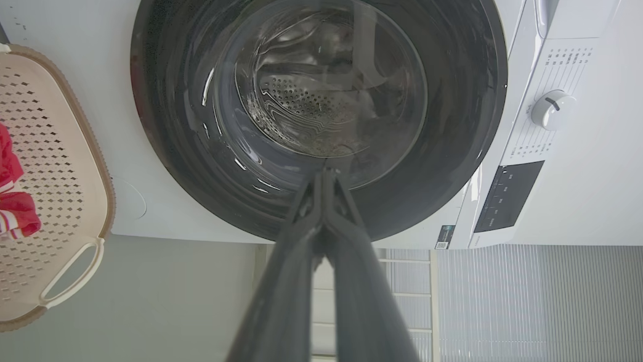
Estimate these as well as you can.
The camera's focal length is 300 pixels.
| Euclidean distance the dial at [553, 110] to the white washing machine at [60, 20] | 70.2 centimeters |
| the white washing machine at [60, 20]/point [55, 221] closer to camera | the white washing machine at [60, 20] |
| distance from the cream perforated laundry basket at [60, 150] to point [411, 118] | 52.9 centimeters |
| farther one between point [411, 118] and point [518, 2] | point [411, 118] |
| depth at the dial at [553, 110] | 41.7 centimeters |
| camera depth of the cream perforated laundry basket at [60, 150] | 44.6 centimeters |
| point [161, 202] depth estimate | 58.3 centimeters |
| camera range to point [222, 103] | 46.7 centimeters |
